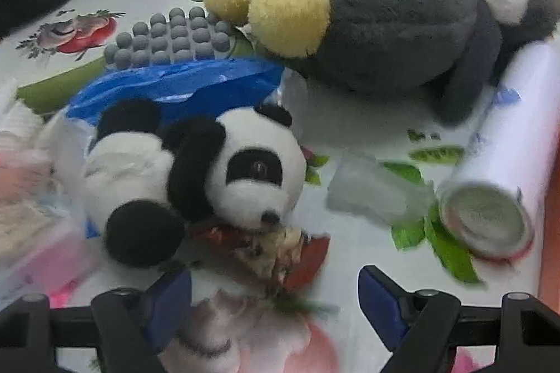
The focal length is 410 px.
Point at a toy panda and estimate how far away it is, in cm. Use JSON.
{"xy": [152, 178], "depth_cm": 17.2}
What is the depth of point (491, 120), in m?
0.237
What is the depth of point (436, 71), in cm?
26.0
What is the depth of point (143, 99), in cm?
21.3
